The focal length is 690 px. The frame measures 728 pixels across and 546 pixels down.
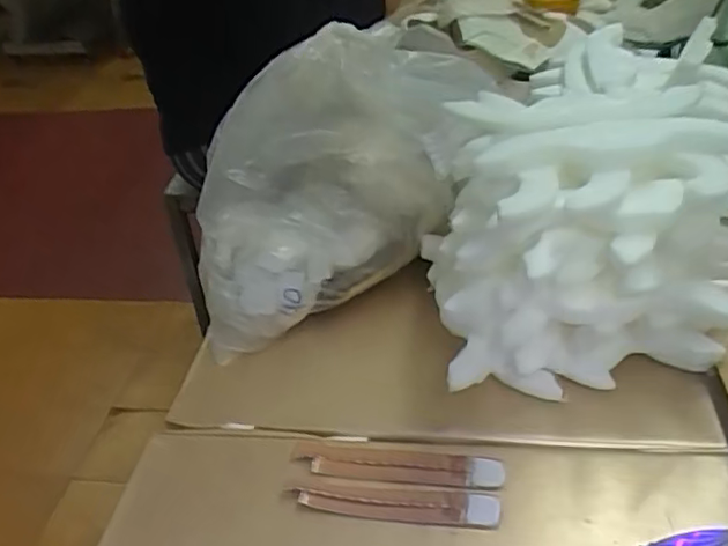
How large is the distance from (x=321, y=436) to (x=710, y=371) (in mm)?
309

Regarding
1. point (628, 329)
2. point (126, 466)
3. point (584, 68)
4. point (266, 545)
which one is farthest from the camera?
point (126, 466)

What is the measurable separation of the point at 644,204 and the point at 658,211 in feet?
0.037

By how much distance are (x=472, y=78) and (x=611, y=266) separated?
0.740 feet

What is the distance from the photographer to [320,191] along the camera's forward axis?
62.6 cm

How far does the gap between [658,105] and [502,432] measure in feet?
0.930

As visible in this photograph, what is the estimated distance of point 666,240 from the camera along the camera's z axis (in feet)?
1.583

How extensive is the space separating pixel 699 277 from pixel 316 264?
1.012 ft

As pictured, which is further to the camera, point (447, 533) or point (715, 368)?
point (715, 368)

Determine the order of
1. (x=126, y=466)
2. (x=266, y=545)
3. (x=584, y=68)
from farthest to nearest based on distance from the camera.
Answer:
(x=126, y=466)
(x=584, y=68)
(x=266, y=545)

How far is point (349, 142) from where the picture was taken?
60.4cm

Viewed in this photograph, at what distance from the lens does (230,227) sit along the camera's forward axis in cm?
60.9

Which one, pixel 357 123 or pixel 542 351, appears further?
pixel 357 123

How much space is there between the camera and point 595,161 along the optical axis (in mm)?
491

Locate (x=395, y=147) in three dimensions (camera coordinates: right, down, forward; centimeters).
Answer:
(2.8, -11.1, 60.5)

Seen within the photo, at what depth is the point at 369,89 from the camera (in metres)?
0.574

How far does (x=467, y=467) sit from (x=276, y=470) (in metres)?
0.141

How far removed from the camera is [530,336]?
1.716 ft

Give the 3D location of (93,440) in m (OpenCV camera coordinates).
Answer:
(-0.572, 0.352, 1.446)

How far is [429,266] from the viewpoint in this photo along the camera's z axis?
2.141ft

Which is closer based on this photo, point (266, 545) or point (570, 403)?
point (266, 545)

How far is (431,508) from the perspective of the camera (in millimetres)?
467

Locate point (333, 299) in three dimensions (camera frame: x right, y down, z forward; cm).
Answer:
(-2.8, 2.4, 62.4)
